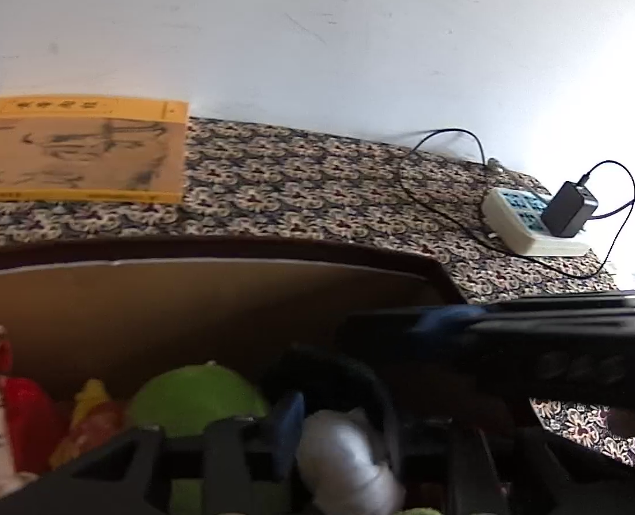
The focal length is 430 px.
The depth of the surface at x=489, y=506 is 2.3 in.
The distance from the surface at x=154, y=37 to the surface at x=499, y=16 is 16.8 in.
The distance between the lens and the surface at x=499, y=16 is 18.5 in.
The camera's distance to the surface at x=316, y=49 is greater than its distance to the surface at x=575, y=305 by 14.1 in.
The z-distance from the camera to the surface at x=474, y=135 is 24.0 in.
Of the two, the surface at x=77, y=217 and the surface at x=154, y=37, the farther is the surface at x=154, y=37.
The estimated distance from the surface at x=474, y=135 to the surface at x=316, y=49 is 11.1 in.
